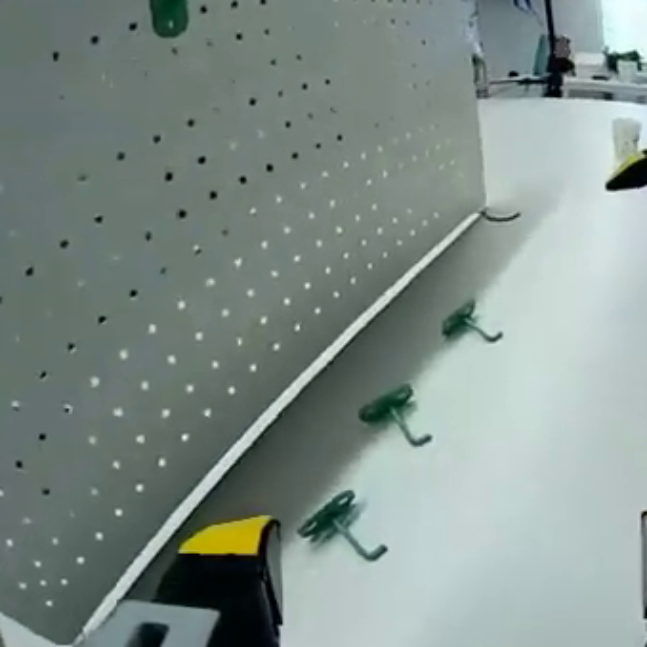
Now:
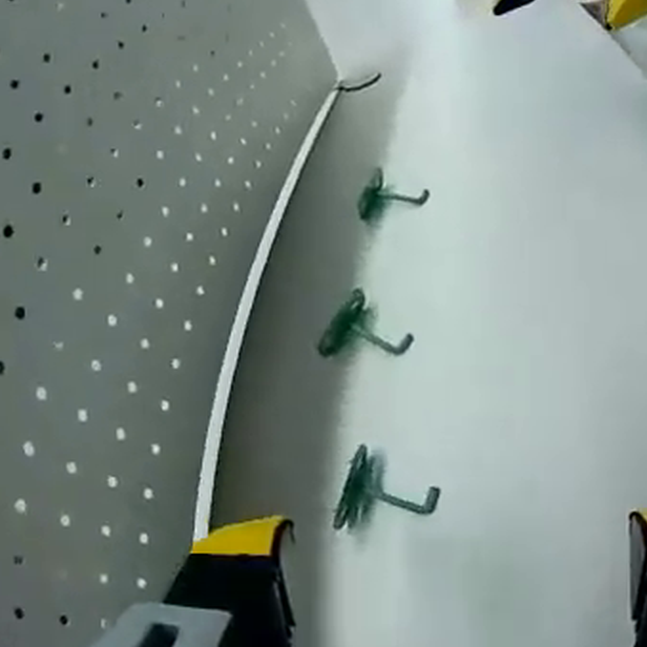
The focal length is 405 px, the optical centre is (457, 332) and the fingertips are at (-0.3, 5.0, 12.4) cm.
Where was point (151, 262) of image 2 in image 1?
[247, 308]
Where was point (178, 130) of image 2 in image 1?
[315, 214]
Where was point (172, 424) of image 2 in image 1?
[206, 429]
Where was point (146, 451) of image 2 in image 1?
[176, 435]
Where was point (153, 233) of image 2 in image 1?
[257, 288]
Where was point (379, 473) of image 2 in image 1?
[353, 517]
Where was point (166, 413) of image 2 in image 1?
[207, 418]
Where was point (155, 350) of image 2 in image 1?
[220, 372]
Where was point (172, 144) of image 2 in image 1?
[303, 223]
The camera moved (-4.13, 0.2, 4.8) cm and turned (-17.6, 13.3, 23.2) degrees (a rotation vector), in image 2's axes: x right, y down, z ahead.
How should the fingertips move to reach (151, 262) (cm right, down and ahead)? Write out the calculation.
In image 1: (247, 308)
Lens distortion: too large to triangulate
Depth ≈ 17.8 cm
Right of the camera ≈ -17.3 cm
Down from the camera ≈ -4.0 cm
Offset = (right, down, depth) − fingertips = (-17.3, -4.0, 17.8) − (-0.3, 5.0, 12.4) = (-17.0, -9.0, 5.4) cm
Is that point where the fingertips would close? no
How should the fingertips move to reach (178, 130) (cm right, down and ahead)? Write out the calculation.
In image 1: (315, 214)
Lens distortion: too large to triangulate
Depth ≈ 19.0 cm
Right of the camera ≈ -18.0 cm
Down from the camera ≈ -13.0 cm
Offset = (right, down, depth) − fingertips = (-18.0, -13.0, 19.0) − (-0.3, 5.0, 12.4) = (-17.7, -18.0, 6.6) cm
Is that point where the fingertips would close? no
